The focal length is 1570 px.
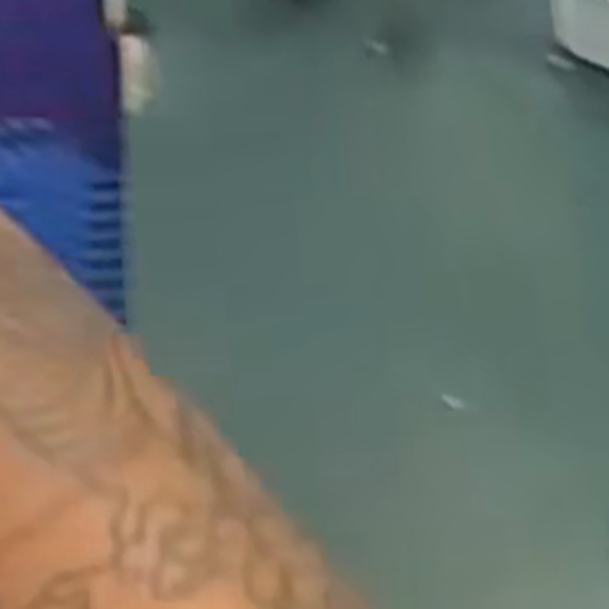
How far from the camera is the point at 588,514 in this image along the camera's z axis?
1.536 feet

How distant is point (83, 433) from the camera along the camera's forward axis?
0.328m

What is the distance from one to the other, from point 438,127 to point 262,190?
61 millimetres

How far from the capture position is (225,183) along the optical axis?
0.522 metres

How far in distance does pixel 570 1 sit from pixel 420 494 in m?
0.159

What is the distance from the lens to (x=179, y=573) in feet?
1.016

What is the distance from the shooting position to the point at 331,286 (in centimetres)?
51.1

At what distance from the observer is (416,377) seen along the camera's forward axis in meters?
0.492

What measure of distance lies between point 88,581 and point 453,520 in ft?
0.603

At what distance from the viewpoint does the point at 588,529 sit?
466 mm

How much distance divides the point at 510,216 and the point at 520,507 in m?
0.096

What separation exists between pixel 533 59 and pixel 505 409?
0.378 feet

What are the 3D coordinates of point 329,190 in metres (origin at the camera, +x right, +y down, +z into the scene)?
(0.008, -0.037, 0.517)

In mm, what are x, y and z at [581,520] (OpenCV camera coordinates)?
(83, 65, 468)

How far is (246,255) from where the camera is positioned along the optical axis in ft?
1.690

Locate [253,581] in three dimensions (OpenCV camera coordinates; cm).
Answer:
(-1.0, 5.4, 30.7)

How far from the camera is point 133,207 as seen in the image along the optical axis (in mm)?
521
